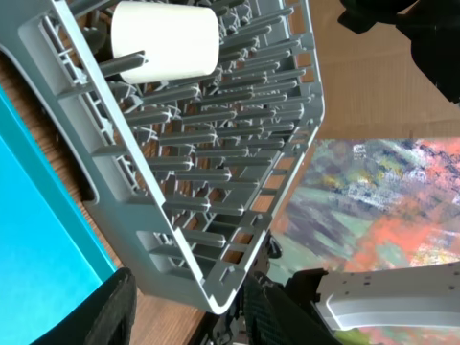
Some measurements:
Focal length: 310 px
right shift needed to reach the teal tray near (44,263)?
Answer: No
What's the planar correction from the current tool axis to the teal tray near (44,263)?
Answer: To line the gripper up with the teal tray near (44,263) in its own frame, it should move 13.2 centimeters left and 12.4 centimeters down.
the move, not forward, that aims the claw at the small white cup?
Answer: Translate 1.9 centimeters left and 6.5 centimeters up.
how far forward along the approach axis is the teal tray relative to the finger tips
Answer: 14.5 centimeters more.
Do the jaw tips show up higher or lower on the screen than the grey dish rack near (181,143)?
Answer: In the picture, the jaw tips appear lower than the grey dish rack near (181,143).
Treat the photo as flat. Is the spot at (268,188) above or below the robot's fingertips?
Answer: The spot at (268,188) appears above the robot's fingertips in the photo.
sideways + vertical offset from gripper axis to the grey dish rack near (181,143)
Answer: Move the gripper 1.2 centimeters left and 5.8 centimeters down.
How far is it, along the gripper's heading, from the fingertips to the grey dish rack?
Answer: The grey dish rack: 27.4 centimeters.
